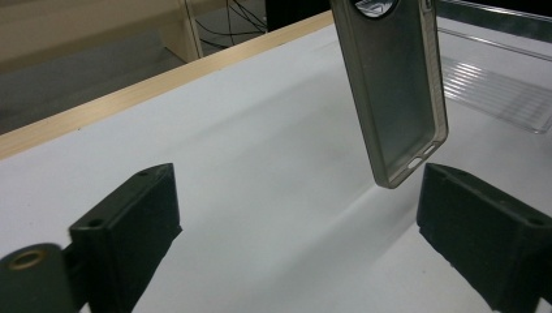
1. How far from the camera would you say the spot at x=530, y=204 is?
Around 23.5 cm
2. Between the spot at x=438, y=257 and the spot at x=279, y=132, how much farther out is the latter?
Around 10.7 cm
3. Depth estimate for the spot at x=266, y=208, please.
Around 24.2 cm
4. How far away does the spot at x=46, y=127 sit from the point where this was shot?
Around 36.5 cm
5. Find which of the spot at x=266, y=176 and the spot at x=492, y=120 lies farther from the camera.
The spot at x=492, y=120
